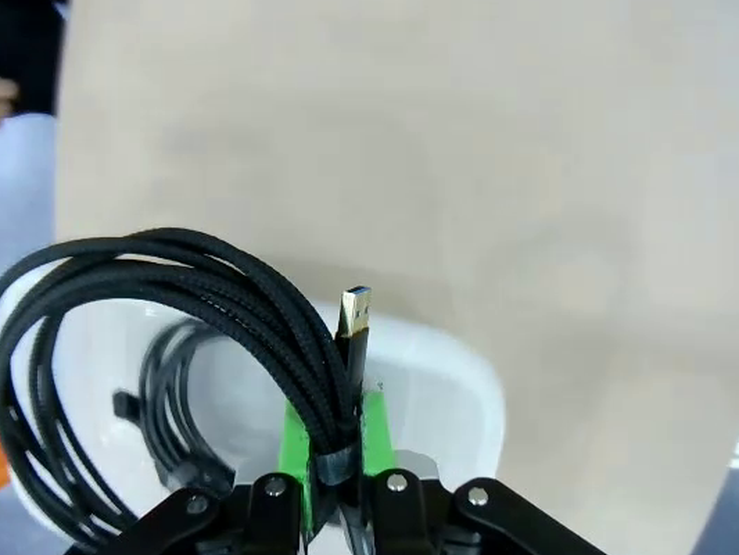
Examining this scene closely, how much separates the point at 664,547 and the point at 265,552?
0.42 m

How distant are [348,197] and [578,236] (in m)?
0.16

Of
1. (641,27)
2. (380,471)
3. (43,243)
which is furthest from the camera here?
(43,243)

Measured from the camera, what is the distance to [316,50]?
0.32m

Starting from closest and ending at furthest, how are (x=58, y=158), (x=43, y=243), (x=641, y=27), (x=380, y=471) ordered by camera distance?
(x=380, y=471), (x=641, y=27), (x=58, y=158), (x=43, y=243)

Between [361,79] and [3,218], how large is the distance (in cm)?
167.9

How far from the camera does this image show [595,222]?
1.021ft

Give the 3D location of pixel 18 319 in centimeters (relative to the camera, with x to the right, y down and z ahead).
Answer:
(-10.2, 1.1, 12.1)

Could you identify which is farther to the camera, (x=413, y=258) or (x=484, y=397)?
(x=413, y=258)

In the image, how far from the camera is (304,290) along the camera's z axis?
1.152ft

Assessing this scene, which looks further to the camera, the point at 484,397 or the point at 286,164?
the point at 286,164

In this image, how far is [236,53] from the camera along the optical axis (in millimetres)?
329

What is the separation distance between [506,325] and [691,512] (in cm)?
24.5

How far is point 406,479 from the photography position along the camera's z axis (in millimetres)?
108

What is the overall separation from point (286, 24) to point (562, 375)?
312mm

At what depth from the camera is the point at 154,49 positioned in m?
0.34

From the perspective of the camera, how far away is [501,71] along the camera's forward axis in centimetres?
30.4

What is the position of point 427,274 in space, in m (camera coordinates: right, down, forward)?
(0.039, -0.002, 0.336)

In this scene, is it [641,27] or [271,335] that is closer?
[271,335]

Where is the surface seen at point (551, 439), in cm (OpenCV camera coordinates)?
(13.5, 11.7, 34.1)

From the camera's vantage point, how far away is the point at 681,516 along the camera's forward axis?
33.4cm

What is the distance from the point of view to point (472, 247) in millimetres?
328

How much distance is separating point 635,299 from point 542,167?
11.1 centimetres
